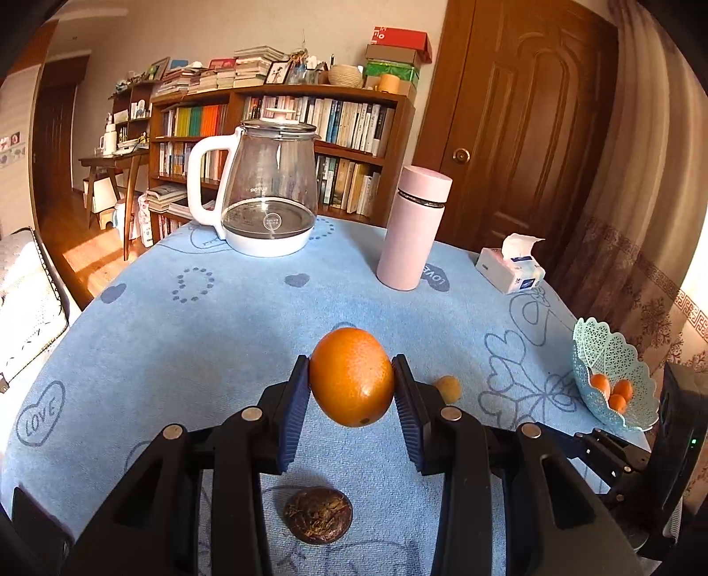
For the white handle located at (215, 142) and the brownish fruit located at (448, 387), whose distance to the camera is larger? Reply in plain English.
The white handle is further away.

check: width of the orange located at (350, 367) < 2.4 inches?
Yep.

